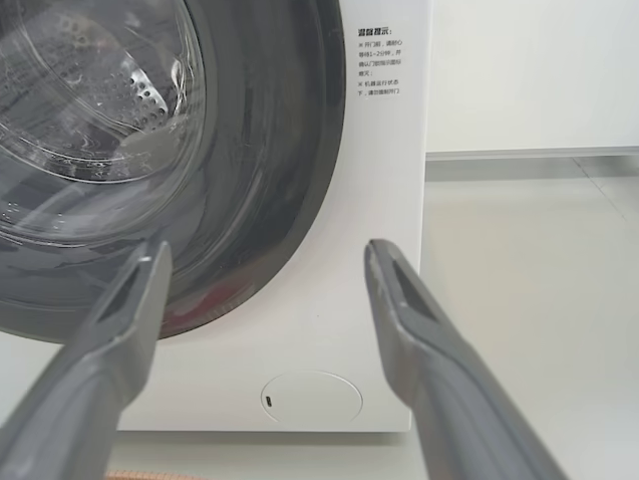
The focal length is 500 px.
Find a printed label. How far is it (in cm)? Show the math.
Location: (379, 47)
Opposite edges: (379, 26), (381, 96)
Span in pixels = sqrt((381 - 379)^2 + (96 - 26)^2) = 70 px
True span ≈ 4.8 cm
Depth = focal length * true span / span in pixels = 500 * 4.8 / 70 = 34.3 cm
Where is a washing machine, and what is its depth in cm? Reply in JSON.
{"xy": [45, 52], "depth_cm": 41.7}
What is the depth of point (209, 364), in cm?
54.4
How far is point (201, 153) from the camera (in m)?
0.40
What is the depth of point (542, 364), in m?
0.71
